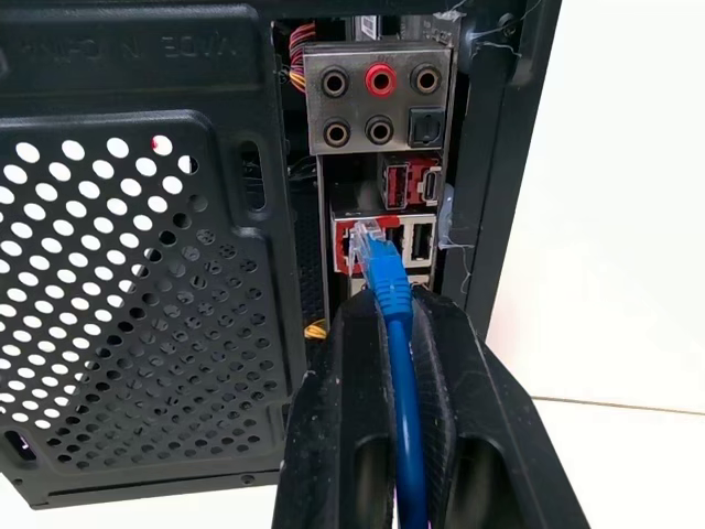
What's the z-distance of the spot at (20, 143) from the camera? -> 10.9 cm
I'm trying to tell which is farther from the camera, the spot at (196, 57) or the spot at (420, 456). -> the spot at (196, 57)
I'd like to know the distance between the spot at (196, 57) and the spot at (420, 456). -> 10.0 cm
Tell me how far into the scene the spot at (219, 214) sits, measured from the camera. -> 12.7 cm
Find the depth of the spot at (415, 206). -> 13.9 cm
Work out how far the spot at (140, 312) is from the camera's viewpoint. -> 14.5 cm
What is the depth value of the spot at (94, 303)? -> 14.0 cm
